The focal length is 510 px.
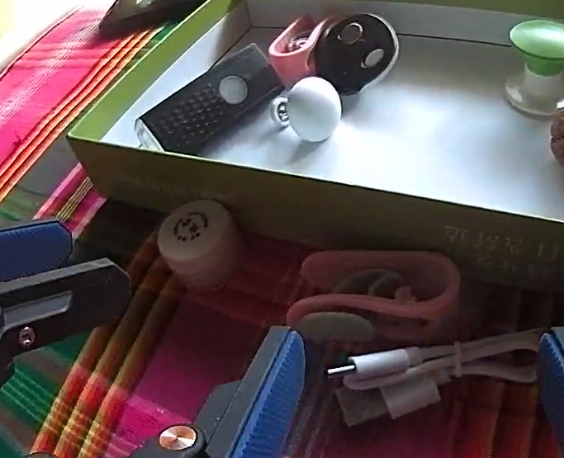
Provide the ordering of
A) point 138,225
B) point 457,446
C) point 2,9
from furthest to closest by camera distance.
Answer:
1. point 2,9
2. point 138,225
3. point 457,446

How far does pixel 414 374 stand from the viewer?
0.124 m

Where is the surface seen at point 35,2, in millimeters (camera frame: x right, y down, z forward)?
(-282, -231, 468)

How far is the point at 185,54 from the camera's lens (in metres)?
0.244

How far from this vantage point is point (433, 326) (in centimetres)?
13.1

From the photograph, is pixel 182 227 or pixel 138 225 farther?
pixel 138 225

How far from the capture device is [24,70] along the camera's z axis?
13.82 inches

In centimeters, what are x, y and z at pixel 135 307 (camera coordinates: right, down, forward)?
(-5.4, 2.8, 17.6)

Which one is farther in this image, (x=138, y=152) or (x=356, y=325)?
(x=138, y=152)

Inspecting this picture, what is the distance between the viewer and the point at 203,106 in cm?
20.5

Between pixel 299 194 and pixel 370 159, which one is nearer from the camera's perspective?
pixel 299 194

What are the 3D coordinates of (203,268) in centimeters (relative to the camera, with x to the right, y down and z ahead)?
(-2.5, 1.3, 16.2)

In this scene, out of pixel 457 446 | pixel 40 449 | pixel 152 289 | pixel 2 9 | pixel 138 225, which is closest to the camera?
pixel 457 446

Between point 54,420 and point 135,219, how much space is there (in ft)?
0.284

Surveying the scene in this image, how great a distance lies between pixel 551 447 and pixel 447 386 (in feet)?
0.110

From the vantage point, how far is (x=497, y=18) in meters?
0.215

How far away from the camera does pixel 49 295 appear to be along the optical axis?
128mm

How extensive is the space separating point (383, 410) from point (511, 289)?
56 millimetres

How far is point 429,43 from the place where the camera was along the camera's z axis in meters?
0.237

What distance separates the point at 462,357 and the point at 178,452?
82 millimetres

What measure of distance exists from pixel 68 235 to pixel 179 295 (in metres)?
0.047

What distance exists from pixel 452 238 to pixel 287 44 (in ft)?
0.495

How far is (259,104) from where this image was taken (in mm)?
218
